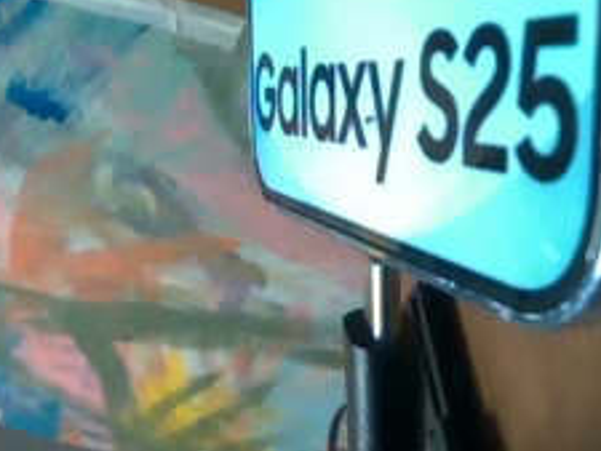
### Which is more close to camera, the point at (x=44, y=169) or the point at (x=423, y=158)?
The point at (x=423, y=158).

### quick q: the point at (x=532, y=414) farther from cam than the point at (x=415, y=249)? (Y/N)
Y.

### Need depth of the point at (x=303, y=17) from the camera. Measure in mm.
Roughly 85 mm.

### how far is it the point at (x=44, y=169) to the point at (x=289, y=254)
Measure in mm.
Roughly 300 mm.

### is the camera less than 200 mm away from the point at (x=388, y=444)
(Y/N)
Y.

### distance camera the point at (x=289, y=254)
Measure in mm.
Roughly 1064 mm.

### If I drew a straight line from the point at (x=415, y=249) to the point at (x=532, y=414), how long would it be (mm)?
Roughly 406 mm.

